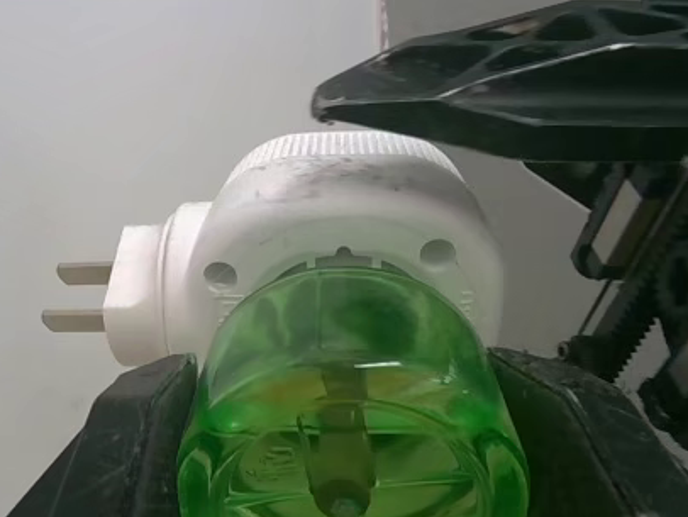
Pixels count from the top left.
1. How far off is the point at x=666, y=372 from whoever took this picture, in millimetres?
128 millimetres
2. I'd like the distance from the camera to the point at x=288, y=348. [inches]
3.2 inches
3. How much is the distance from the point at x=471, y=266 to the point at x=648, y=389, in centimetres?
5.7 centimetres
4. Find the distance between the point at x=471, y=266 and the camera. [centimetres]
10.2 centimetres
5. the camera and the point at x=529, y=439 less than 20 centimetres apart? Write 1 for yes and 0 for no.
1
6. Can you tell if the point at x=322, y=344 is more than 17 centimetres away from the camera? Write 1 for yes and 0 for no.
0
